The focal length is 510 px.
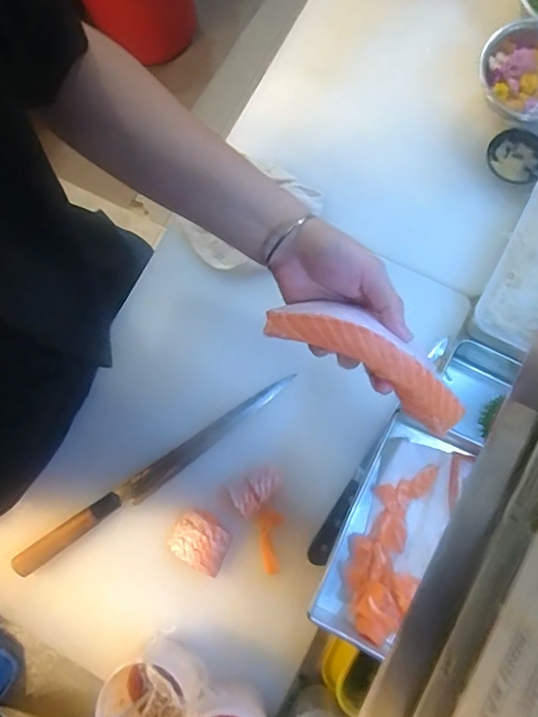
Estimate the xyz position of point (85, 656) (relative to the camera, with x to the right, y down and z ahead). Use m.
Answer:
(-0.207, 0.337, 0.571)

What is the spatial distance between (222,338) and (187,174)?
0.868 feet

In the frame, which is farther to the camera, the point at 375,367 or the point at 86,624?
the point at 86,624

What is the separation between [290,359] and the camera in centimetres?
63.3

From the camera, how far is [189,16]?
172.5cm

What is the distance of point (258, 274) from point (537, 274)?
1.077ft

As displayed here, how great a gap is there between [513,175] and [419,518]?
0.455m

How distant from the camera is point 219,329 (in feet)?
2.136

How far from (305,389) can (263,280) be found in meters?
0.148

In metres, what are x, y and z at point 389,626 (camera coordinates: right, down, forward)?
(0.110, 0.244, 0.460)

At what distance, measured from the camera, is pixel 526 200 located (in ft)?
2.027

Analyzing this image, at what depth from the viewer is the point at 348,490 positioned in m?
0.582

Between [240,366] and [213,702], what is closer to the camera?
[213,702]

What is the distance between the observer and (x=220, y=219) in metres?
0.435

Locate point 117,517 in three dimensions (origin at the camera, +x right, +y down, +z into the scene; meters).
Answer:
(-0.188, 0.197, 0.625)

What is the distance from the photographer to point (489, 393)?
0.634 m

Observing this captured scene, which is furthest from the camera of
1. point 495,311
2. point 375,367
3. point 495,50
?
point 495,50

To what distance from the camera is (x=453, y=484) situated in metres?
0.500

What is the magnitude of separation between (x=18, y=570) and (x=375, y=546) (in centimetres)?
40.1

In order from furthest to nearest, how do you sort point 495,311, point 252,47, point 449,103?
point 252,47, point 449,103, point 495,311

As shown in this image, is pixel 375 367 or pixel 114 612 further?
pixel 114 612

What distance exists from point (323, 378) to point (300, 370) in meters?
0.031

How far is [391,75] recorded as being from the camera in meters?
0.728
